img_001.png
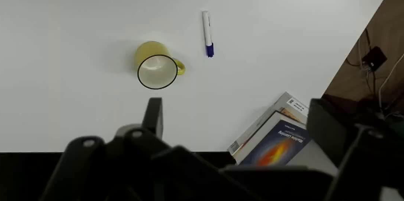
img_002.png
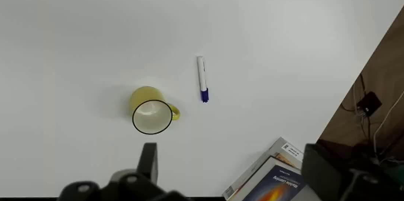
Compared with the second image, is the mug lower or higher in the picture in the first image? higher
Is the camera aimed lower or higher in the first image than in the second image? lower
